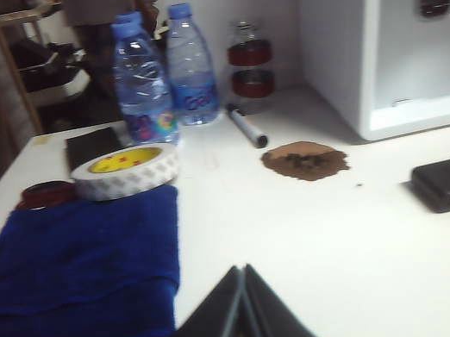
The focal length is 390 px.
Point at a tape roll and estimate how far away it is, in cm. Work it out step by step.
Location: (125, 172)
Edge pixels: (76, 186), (176, 158)
Apparent size = √((176 − 76)² + (186 − 158)²) = 104 px
Actual size ≈ 11.0 cm
Distance = focal length × actual size / apparent size = 390 × 11.0 / 104 = 41.2 cm
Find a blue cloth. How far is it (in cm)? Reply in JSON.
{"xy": [73, 287], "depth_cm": 30.7}
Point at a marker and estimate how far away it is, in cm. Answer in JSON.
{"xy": [259, 140], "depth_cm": 49.6}
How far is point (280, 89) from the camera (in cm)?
65.5
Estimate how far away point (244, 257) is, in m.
0.338
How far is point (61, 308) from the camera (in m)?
0.293
